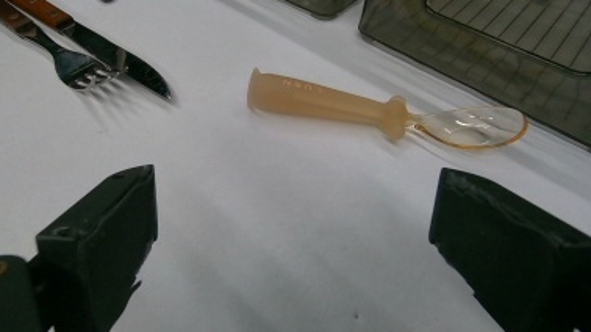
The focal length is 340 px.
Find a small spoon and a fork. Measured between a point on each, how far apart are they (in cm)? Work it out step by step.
Small spoon: pixel (483, 127), depth ≈ 16.5 cm
Fork: pixel (83, 72), depth ≈ 19.5 cm
Gap across the image ≈ 21.4 cm
Depth gap = 19.5 − 16.5 = 3.0 cm
Total distance = √(gap across the image² + depth gap²) = √(21.4² + 3.0²) = 21.6 cm
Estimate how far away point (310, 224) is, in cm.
14.0
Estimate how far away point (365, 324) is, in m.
0.116
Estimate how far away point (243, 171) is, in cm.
15.6
